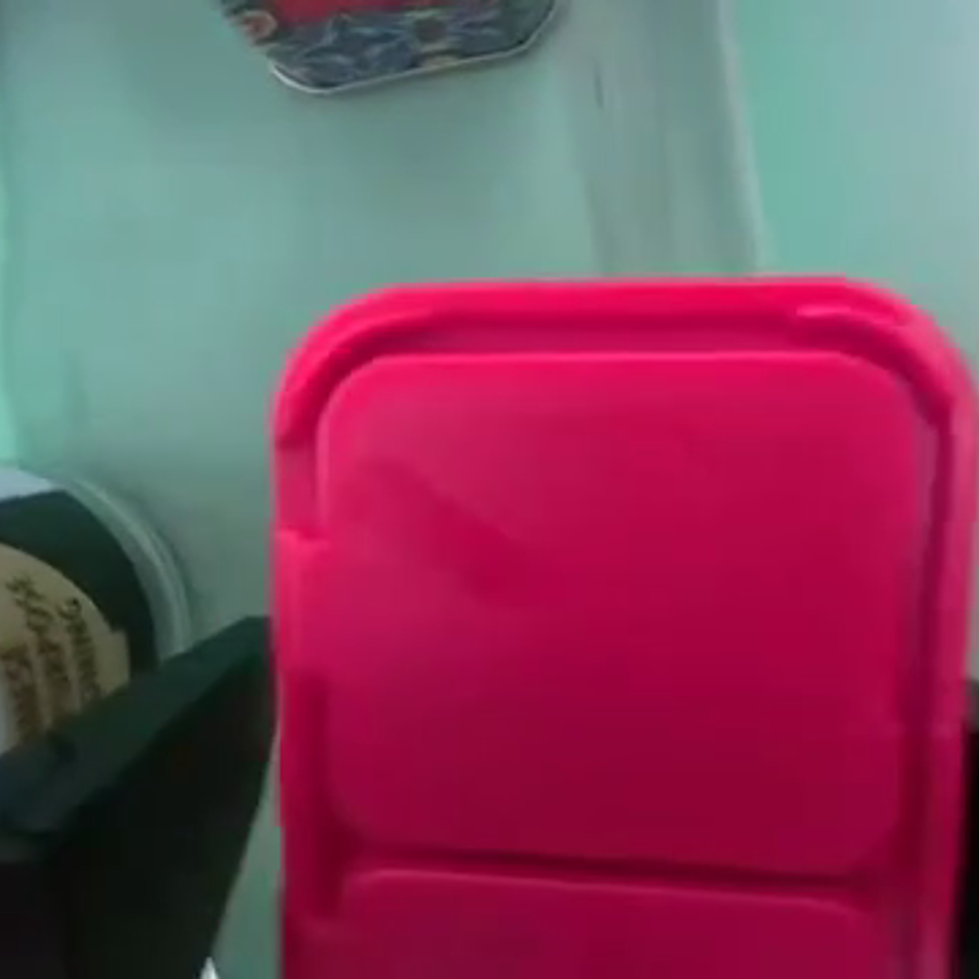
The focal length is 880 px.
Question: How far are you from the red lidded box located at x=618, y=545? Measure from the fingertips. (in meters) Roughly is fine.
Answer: roughly 0.04 metres

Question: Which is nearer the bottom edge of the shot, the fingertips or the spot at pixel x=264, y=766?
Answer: the spot at pixel x=264, y=766

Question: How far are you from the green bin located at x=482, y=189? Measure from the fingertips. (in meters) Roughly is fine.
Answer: roughly 0.07 metres

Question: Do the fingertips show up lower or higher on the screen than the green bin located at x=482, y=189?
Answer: lower

